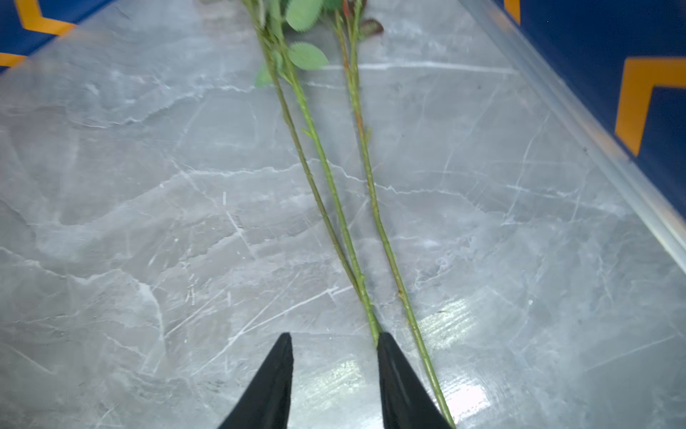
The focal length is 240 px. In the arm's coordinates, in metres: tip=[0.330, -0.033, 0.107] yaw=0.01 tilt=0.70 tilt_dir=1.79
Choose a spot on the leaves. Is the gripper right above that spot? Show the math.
Leaves: pixel (306, 55)
Spot straight below the gripper: (354, 303)
Gap right in the image ~ -0.033 m
Gap up in the image ~ 0.192 m
Image right, in the arm's axes = (cos(yaw), sin(yaw)) = (cos(0.01), sin(0.01)) = (1.000, 0.010)
Image up, in the arm's axes = (-sin(yaw), cos(yaw)) = (-0.010, 1.000)
Move = gap right * image right + gap up * image up = -0.033 * (1.000, 0.010) + 0.192 * (-0.010, 1.000) = (-0.035, 0.192) m
New position = tip + move = (0.330, -0.033) + (-0.035, 0.192) = (0.295, 0.159) m
Length of the move = sqrt((-0.035)**2 + 0.192**2) = 0.195 m
Lined up (within 0.02 m)? 0.195 >= 0.02, so no
